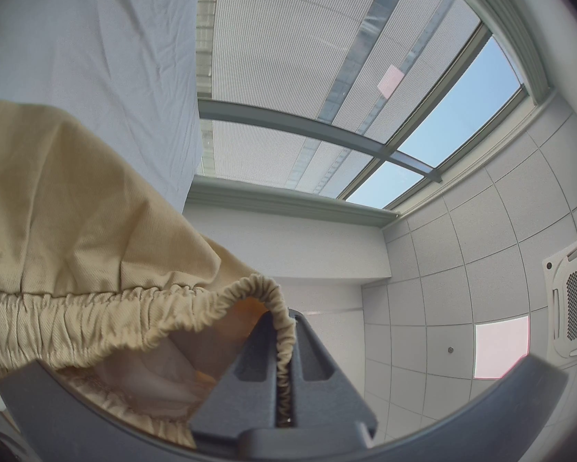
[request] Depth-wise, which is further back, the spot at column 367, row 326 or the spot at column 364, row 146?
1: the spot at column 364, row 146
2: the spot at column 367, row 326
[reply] 2
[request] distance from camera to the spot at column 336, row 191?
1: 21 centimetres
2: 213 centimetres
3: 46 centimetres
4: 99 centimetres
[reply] 2
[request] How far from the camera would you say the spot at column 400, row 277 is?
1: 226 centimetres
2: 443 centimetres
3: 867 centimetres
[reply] 1
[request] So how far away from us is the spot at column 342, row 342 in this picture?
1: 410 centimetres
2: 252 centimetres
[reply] 2
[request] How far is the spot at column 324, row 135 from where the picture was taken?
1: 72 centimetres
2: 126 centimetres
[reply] 2
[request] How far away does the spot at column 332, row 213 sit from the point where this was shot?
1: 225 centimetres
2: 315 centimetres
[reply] 1
